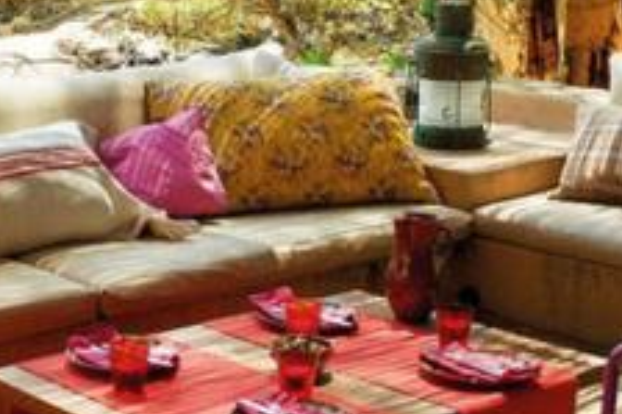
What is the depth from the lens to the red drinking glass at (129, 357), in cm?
323.6
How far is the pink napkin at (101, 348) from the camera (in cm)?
338.5
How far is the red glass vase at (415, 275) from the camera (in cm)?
365.4
